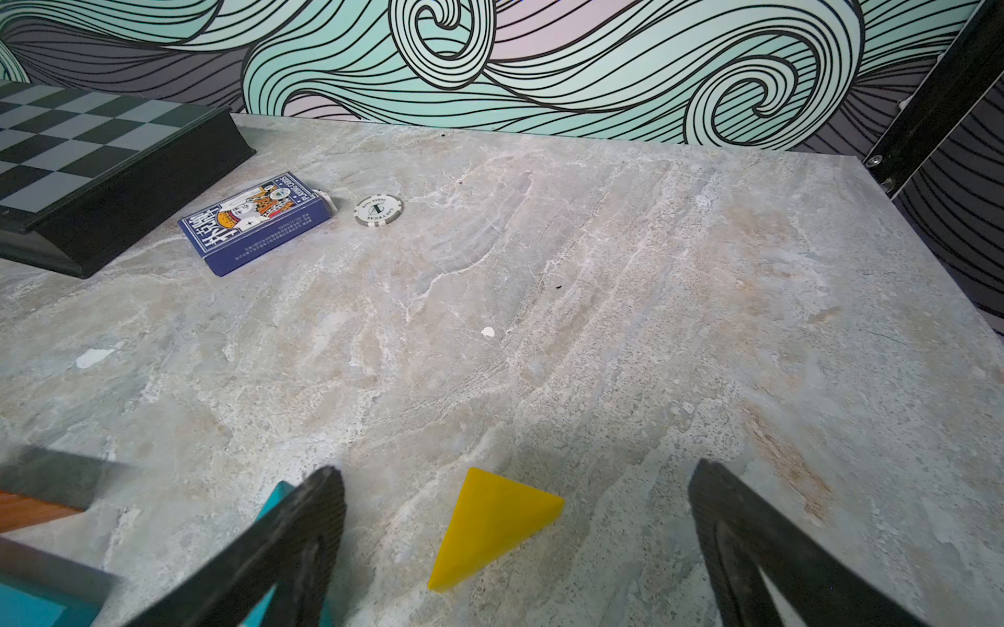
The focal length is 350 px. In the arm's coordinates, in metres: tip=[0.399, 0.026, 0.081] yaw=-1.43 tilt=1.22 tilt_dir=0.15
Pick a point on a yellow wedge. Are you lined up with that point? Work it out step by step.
Yellow wedge: at (491, 525)
Where the gripper would land if lowered vertically: (514, 567)
Offset right in the image: about -0.009 m
Offset up in the image: about 0.010 m
Image right, in the arm's axes = (cos(yaw), sin(yaw)) = (cos(-1.43), sin(-1.43)) = (0.140, -0.990)
Image up, in the arm's axes = (-sin(yaw), cos(yaw)) = (0.990, 0.140)
Move = offset right * image right + offset up * image up = -0.009 * (0.140, -0.990) + 0.010 * (0.990, 0.140) = (0.009, 0.010) m
Goal = tip + move = (0.399, 0.026) + (0.009, 0.010) = (0.408, 0.036) m
Length of the move = sqrt(0.009^2 + 0.010^2) = 0.013 m
Lined up (within 0.02 m)? 0.013 < 0.02, so yes
